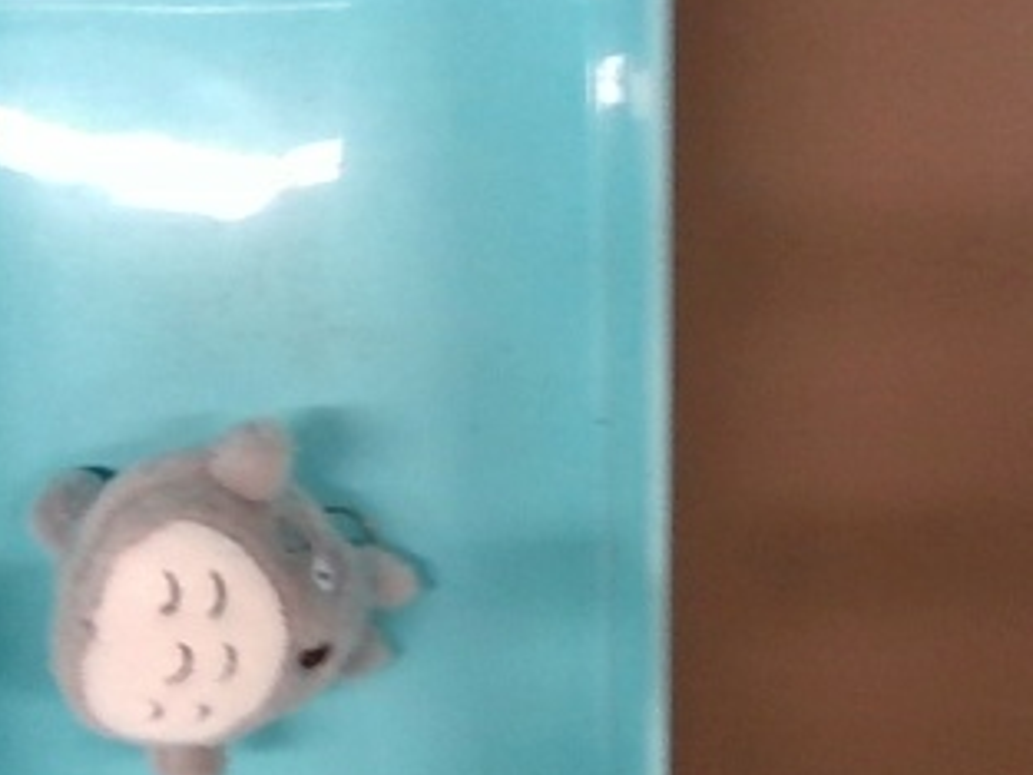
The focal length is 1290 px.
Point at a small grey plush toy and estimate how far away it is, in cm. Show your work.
Location: (213, 607)
Edges: (59, 685), (312, 503)
Apparent size = sqrt((312 - 59)^2 + (685 - 503)^2) = 312 px
Actual size ≈ 8.7 cm
Distance from the camera = focal length * actual size / apparent size = 1290 * 8.7 / 312 = 36.0 cm
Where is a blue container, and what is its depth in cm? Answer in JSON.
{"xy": [34, 167], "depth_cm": 38.7}
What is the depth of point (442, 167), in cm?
38.7
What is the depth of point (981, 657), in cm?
42.6
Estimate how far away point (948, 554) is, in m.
0.417
